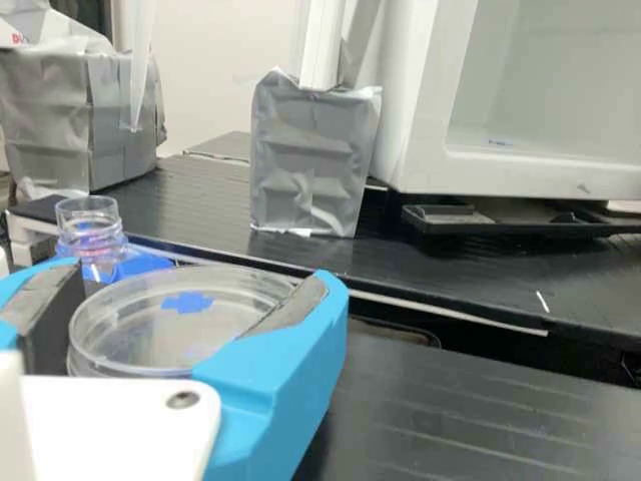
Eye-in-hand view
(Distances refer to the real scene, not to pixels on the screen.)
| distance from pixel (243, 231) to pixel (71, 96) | 18.1 cm |
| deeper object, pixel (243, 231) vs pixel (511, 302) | Pixel (243, 231) |
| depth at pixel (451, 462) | 15.4 cm |
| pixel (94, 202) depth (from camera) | 29.1 cm |
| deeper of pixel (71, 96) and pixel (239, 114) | Pixel (239, 114) |
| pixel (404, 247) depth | 35.6 cm |
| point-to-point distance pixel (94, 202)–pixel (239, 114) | 95.6 cm |
